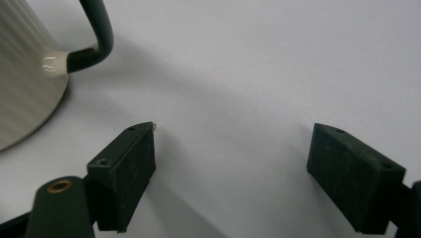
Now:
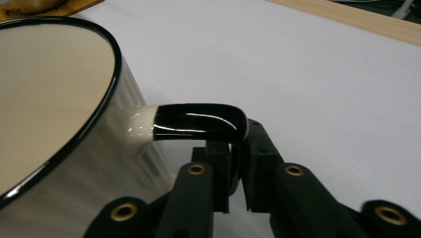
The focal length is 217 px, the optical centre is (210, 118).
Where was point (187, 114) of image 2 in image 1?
moved
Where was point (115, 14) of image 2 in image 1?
out of view
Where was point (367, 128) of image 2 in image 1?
[276, 21]
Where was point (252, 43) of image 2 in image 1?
out of view
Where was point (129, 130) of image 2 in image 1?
moved
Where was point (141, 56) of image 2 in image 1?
out of view
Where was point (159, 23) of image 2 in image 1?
out of view
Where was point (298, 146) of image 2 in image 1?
[206, 39]
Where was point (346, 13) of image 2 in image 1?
out of view
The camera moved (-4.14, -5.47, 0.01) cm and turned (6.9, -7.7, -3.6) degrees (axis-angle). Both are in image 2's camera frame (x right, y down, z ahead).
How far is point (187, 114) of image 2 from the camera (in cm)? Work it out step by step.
Same point in image 1: it moved, so can't triangulate
Estimated depth ≈ 6.6 cm
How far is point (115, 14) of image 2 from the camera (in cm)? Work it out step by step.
Same point in image 1: out of view, so can't triangulate
Estimated depth ≈ 28.9 cm
